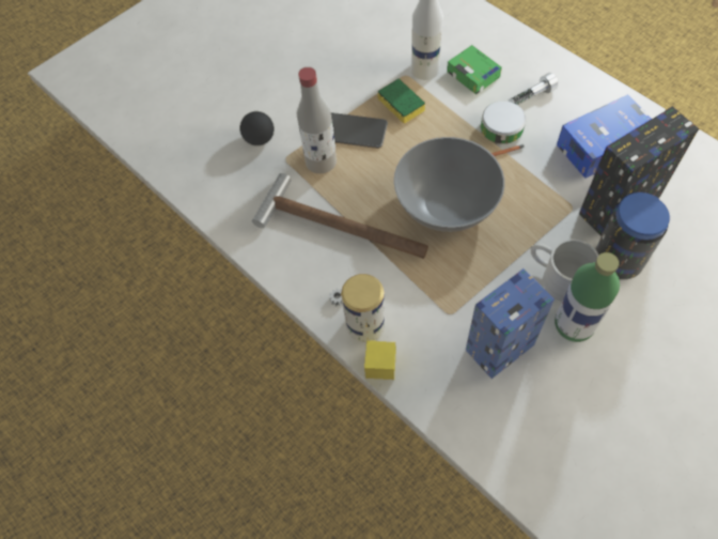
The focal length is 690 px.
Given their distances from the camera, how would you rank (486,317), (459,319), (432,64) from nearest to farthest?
(486,317), (459,319), (432,64)

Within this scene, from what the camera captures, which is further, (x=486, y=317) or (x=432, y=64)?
(x=432, y=64)

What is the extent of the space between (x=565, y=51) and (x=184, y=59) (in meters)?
0.808

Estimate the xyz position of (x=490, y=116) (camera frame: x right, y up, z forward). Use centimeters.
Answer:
(25.4, 29.5, 132.8)

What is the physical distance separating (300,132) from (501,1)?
4.852 feet

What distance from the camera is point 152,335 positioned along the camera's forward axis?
1850 mm

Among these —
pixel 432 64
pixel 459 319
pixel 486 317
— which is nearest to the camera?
pixel 486 317

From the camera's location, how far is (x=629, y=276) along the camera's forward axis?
3.836 feet

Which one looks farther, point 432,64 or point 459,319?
point 432,64

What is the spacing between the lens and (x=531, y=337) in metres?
1.074

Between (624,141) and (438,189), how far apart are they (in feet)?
1.128

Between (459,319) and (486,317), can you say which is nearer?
(486,317)

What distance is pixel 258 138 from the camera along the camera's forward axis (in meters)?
1.322

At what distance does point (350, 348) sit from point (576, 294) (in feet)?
1.220

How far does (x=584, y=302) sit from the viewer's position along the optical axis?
1.018 m

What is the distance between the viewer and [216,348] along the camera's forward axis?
5.981 ft

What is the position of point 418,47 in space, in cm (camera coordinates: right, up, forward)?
(11.7, 43.5, 136.1)

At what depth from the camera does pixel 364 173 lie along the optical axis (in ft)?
4.329

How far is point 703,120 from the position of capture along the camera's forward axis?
6.919 ft

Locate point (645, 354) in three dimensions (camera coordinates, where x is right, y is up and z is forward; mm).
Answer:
(469, -139, 1118)

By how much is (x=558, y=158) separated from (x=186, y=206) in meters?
0.709

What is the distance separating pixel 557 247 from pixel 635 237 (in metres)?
0.124

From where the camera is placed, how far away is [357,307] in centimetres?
105.0
